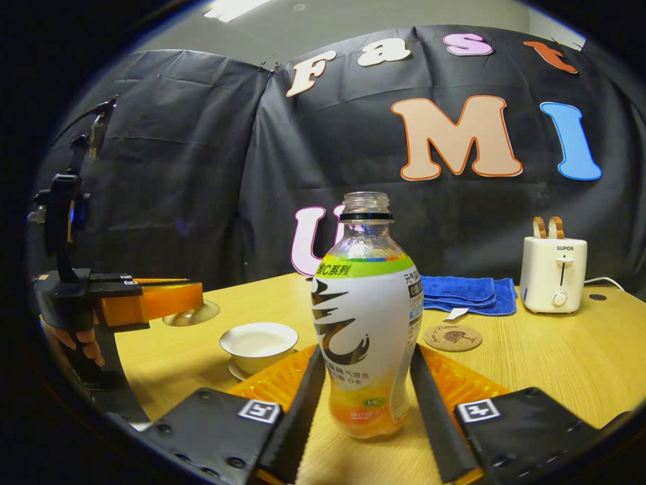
**Question:** Need to know if the white toaster near [553, 274] is further from the camera than the surface at [269, 148].
(A) No
(B) Yes
**Answer:** (A)

**Question:** Need to know if the folded blue towel near [465, 294] is further from the camera than the surface at [278, 239].
(A) No
(B) Yes
**Answer:** (A)

**Question:** Need to know if the lid near [191, 315] is further from the camera than the round coaster near [452, 337].
(A) Yes
(B) No
**Answer:** (B)

